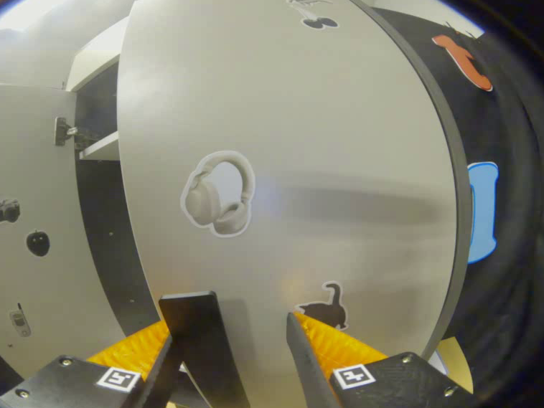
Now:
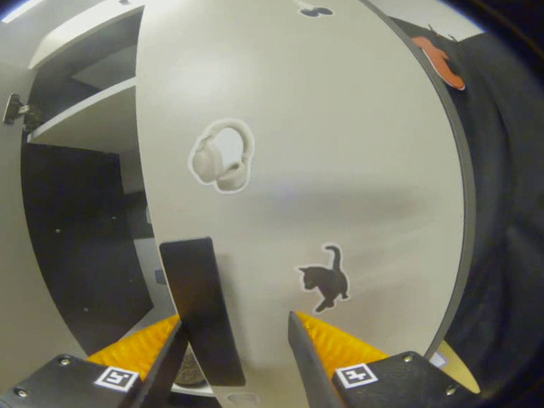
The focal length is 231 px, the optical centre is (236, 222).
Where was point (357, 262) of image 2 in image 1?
[351, 298]
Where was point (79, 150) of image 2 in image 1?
[113, 166]
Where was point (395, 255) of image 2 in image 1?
[391, 293]
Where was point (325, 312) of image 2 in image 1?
hidden
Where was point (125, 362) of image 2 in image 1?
on the gripper
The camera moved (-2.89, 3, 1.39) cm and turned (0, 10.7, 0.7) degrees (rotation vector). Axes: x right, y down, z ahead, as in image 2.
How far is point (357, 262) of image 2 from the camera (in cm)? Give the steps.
Match in image 1: (351, 298)
Lens distortion: too large to triangulate
Depth: about 14.5 cm
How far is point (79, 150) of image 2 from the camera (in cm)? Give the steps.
Match in image 1: (113, 166)
Lens distortion: too large to triangulate
Depth: about 36.5 cm
